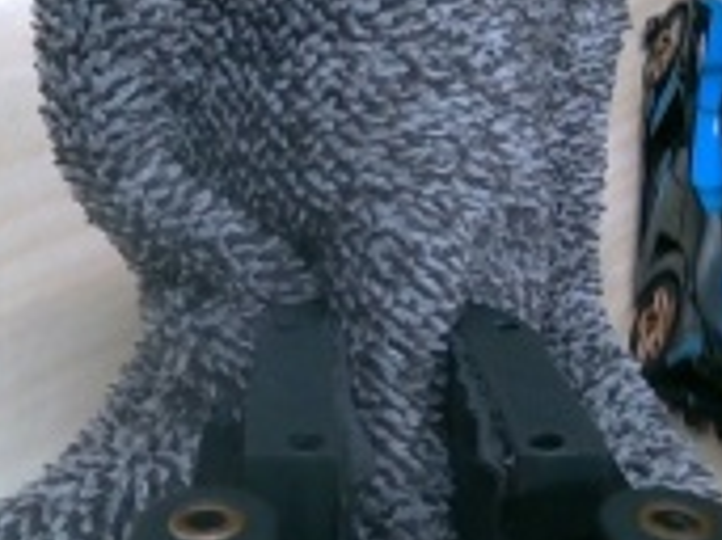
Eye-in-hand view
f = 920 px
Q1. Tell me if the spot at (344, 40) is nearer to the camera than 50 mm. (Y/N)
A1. N

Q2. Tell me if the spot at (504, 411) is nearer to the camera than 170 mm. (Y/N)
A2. Y

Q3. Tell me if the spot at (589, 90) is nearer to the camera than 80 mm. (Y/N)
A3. N

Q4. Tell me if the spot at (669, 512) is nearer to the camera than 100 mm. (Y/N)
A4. Y

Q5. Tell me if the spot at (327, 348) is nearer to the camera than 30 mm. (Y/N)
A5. N

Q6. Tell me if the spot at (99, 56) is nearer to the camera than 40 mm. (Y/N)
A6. N

